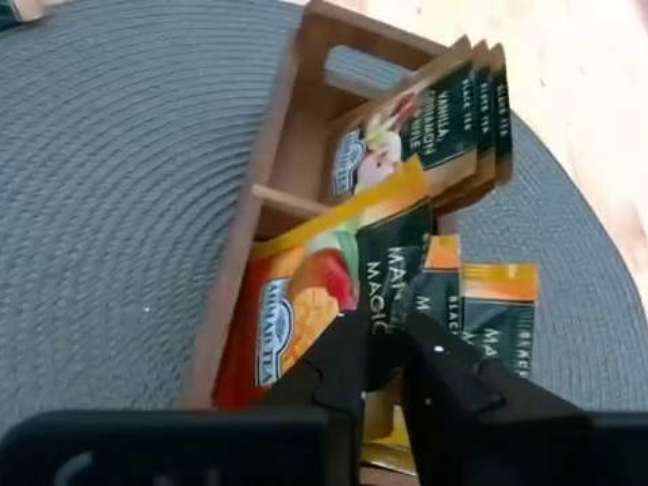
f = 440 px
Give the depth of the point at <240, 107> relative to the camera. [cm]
22.2 cm
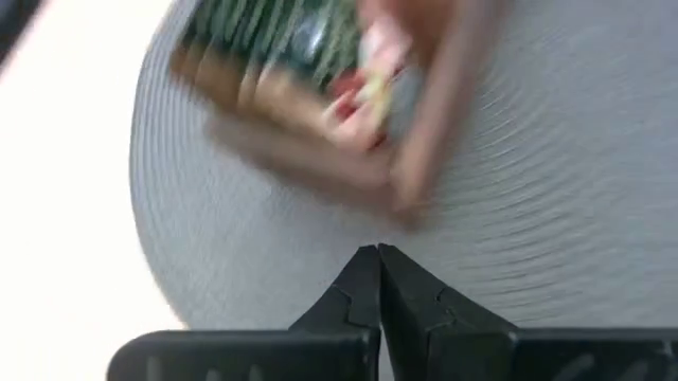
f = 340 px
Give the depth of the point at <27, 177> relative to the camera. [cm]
24.5 cm
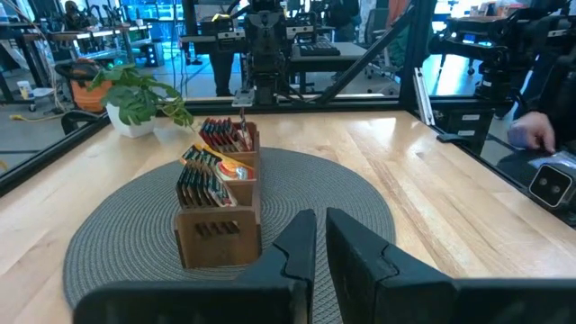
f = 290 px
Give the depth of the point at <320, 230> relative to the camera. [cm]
33.6 cm
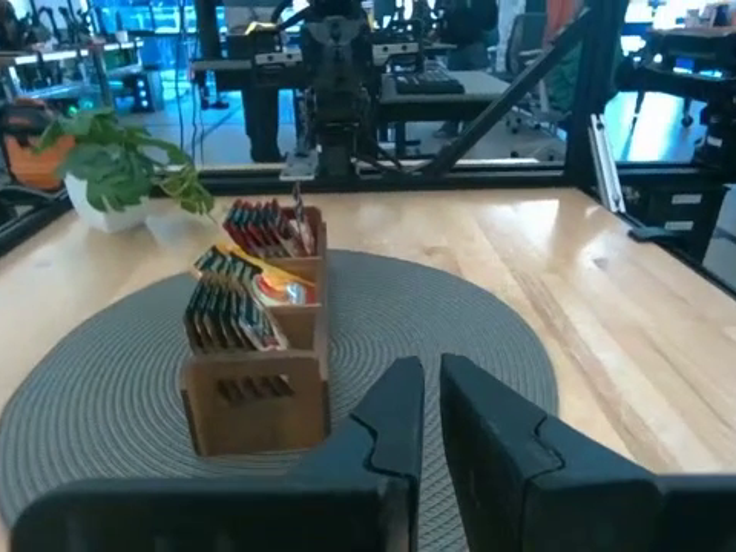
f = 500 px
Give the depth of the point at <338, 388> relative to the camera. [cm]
33.8 cm
